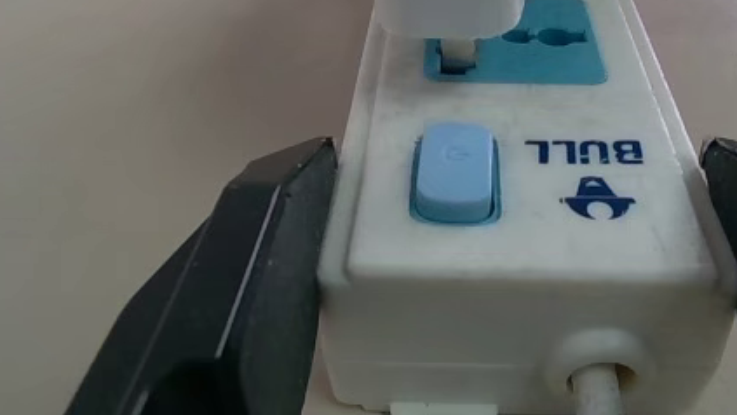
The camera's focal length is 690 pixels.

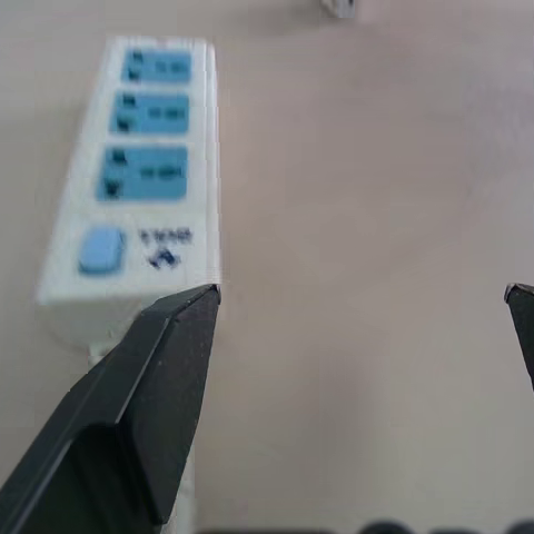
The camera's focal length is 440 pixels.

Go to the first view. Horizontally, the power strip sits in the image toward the right.
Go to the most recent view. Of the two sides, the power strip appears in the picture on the left.
